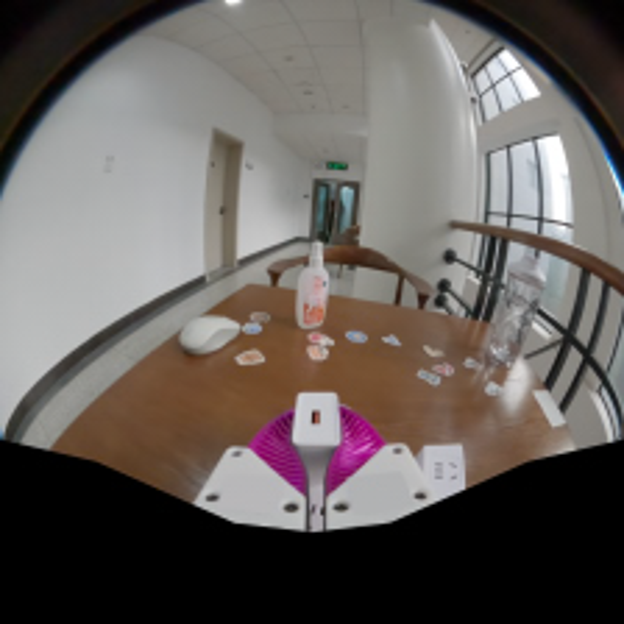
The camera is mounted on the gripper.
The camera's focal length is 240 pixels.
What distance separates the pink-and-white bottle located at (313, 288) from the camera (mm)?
401 mm

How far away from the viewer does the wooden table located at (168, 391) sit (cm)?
25.0 cm

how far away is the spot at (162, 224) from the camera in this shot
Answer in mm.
1987 mm

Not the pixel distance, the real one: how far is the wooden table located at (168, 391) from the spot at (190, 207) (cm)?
276.1 cm

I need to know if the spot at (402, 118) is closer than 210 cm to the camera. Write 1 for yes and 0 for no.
1

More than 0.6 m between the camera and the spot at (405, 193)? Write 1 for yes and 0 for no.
1

